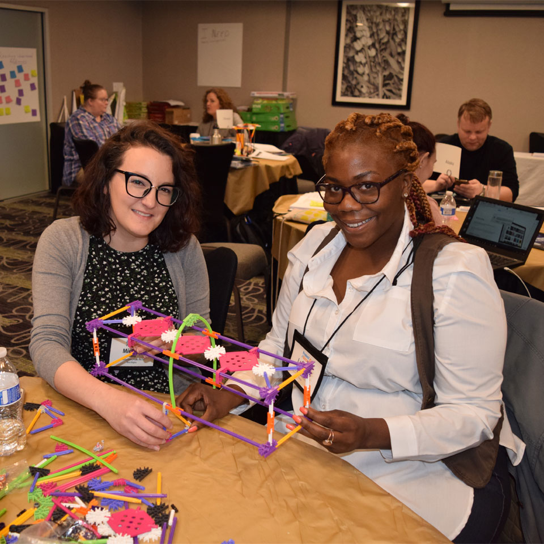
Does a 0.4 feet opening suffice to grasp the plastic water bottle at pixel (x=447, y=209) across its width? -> Yes.
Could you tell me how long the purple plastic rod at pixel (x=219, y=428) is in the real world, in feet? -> The physical length of the purple plastic rod at pixel (x=219, y=428) comes to roughly 0.6 feet.
